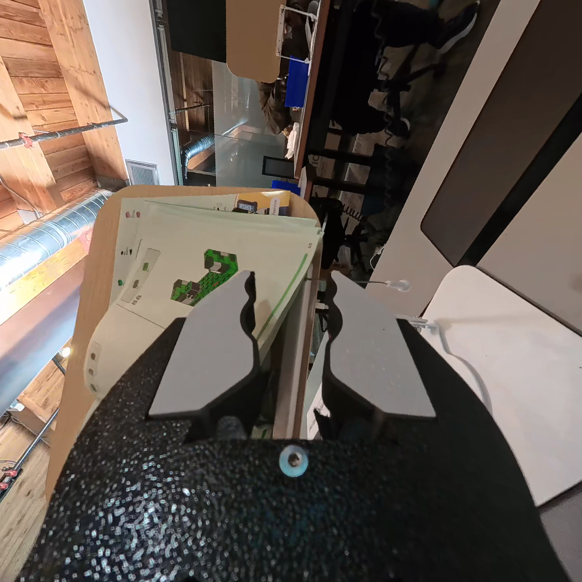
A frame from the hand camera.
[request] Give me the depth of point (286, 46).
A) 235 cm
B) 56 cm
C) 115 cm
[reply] C
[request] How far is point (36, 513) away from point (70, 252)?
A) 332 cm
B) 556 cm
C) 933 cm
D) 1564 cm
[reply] A
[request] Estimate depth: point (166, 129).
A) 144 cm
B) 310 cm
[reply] B
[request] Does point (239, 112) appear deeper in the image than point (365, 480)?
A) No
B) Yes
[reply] B
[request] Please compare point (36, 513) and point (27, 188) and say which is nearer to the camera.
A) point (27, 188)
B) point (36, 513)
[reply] A
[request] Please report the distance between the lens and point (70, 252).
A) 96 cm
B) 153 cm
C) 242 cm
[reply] C
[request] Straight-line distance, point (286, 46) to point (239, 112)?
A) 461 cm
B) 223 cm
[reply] B
